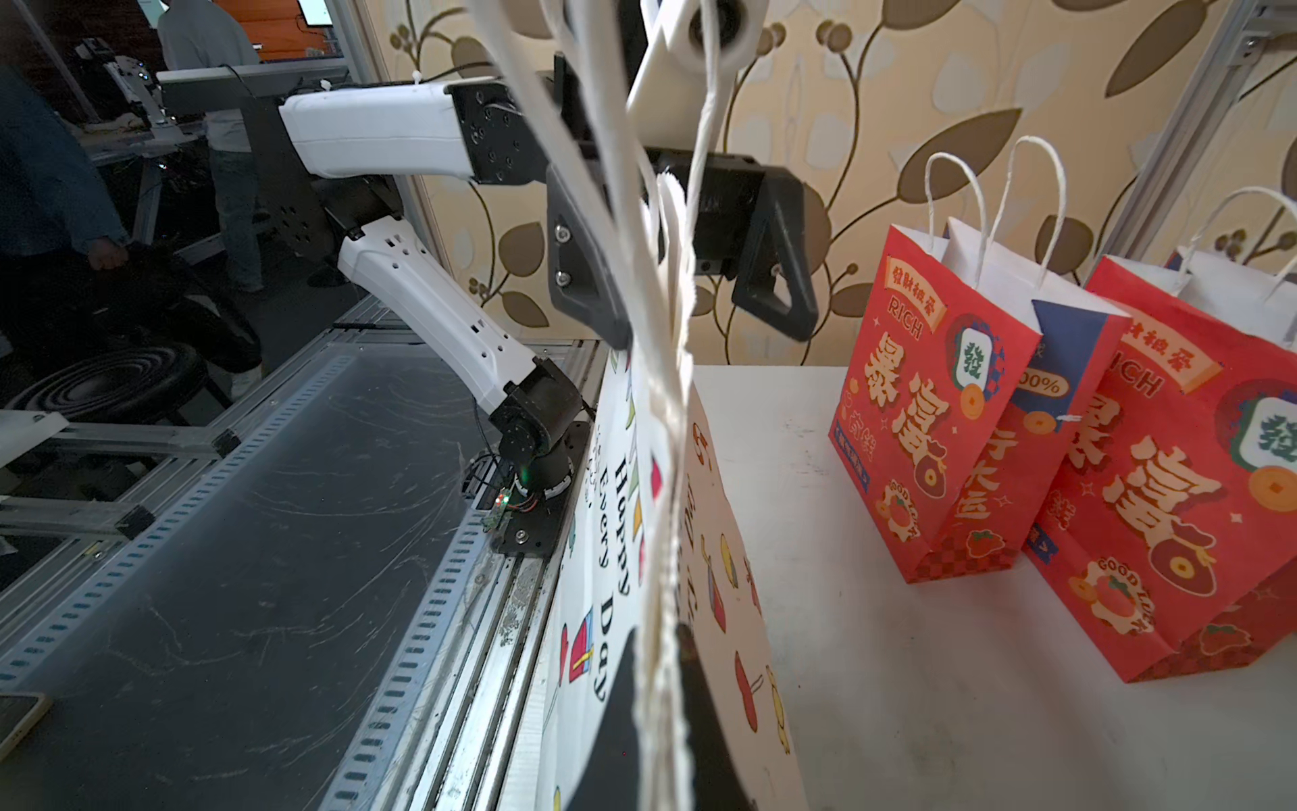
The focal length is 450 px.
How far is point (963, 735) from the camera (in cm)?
35.2
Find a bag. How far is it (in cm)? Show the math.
Position in the image: (1164, 538)
Edges: (1162, 291), (1162, 676)
Size in pixels = 676 - 291 = 385 px
True size ≈ 28.6 cm
Depth = focal length * true size / size in pixels = 450 * 28.6 / 385 = 33.4 cm
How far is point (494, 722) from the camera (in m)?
0.381
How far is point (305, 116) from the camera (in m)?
0.335
